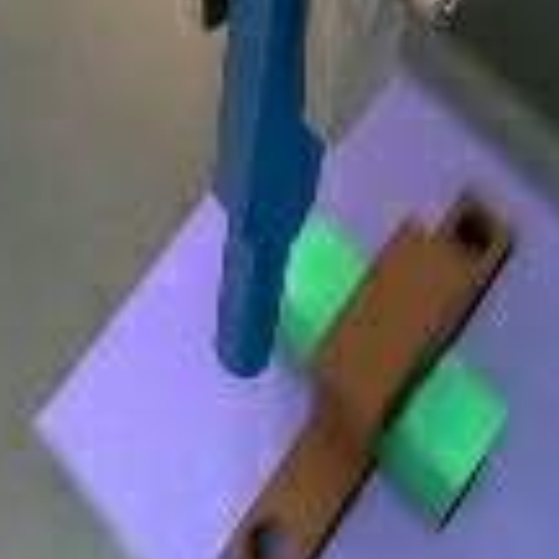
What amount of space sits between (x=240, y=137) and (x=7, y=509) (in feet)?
1.06

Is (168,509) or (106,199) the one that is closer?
(168,509)

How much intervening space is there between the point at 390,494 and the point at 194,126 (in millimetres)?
210

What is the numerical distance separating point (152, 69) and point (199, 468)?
0.21m

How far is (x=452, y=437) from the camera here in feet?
1.07

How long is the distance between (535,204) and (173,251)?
184 millimetres

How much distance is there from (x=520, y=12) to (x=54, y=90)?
28.4 centimetres

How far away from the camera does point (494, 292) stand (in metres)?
0.40

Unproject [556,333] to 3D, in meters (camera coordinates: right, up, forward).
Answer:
(0.131, -0.019, 0.392)

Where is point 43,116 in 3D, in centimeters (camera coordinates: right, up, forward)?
(-14.8, 7.7, 49.6)

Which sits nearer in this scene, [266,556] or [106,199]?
[266,556]

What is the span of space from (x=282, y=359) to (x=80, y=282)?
139mm

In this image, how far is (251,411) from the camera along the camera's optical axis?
1.270ft

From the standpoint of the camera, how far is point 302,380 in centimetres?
39.0

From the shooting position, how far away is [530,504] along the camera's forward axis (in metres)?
0.37

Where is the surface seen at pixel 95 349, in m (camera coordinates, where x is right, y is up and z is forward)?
(-0.091, -0.025, 0.397)

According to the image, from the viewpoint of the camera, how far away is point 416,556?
1.203 feet

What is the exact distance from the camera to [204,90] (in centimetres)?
49.7

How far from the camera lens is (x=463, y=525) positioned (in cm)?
37.0

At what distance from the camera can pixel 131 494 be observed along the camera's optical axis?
0.38 meters
